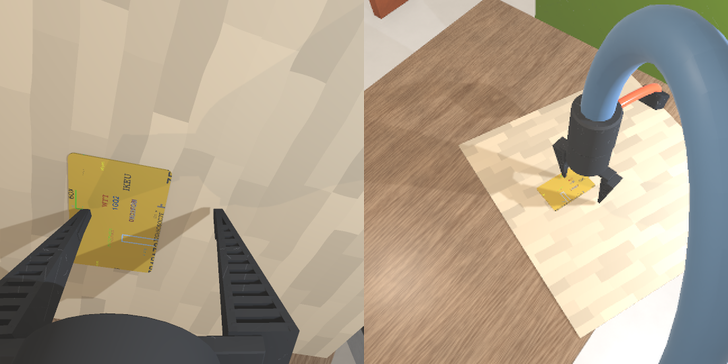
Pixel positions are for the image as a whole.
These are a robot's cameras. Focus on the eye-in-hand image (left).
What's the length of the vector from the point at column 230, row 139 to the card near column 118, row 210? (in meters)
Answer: Around 0.077 m
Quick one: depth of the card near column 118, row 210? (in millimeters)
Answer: Around 179 mm
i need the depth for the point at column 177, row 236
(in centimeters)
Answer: Around 19.1 cm
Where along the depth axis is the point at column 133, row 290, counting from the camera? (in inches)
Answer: Around 8.8 in
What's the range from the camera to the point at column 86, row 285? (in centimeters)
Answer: Around 22.1 cm
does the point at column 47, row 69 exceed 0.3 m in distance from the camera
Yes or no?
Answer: No
